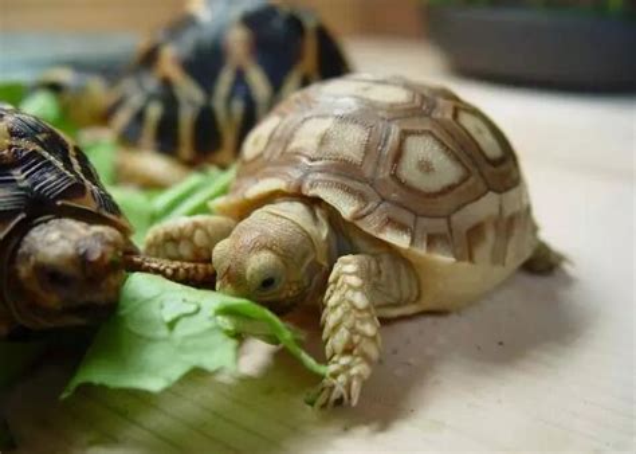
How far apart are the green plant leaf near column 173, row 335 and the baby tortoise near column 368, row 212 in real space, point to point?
3.9 cm.
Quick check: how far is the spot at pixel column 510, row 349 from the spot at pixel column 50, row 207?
7.8 cm.
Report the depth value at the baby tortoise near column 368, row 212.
21.2 cm.
